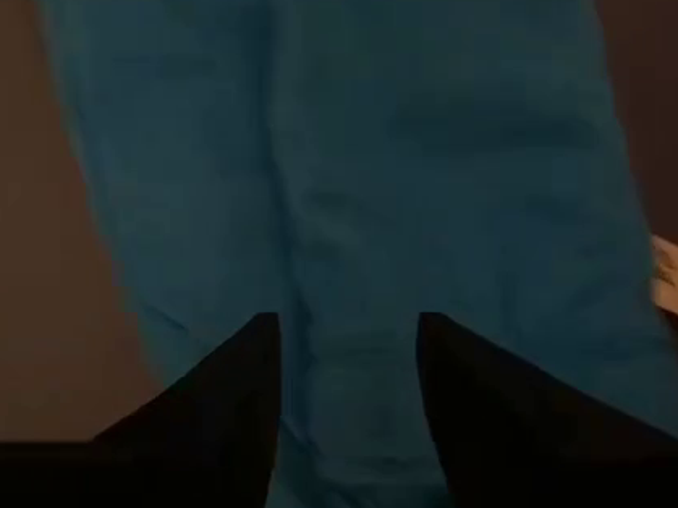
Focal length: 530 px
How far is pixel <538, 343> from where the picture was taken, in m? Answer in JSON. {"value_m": 0.190}
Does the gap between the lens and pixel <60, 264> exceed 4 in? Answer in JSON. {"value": true}
